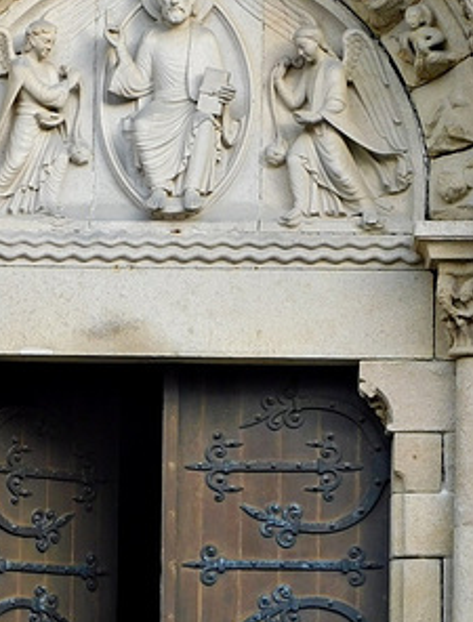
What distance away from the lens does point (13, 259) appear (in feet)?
29.6

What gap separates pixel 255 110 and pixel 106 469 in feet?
5.49

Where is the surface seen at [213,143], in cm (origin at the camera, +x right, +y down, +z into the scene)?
(-9, -67, 911)

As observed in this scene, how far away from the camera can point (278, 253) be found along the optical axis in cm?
894

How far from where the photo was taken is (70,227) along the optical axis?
9.08 meters

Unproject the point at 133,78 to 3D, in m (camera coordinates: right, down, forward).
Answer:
(-0.41, -0.93, 9.19)

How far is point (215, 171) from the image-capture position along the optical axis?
9133mm

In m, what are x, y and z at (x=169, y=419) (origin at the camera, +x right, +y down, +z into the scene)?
(-0.27, 0.44, 9.14)

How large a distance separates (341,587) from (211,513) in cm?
60

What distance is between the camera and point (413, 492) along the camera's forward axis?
8.78 metres

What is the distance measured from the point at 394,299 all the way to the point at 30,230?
1.47 metres

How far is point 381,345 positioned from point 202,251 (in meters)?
0.79

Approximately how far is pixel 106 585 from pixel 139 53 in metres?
2.23

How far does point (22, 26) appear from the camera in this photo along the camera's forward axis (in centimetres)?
928

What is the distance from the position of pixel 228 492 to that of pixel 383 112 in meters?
1.65

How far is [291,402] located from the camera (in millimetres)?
9128

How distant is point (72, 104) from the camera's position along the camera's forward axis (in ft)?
30.4

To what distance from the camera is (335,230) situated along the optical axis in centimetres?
906
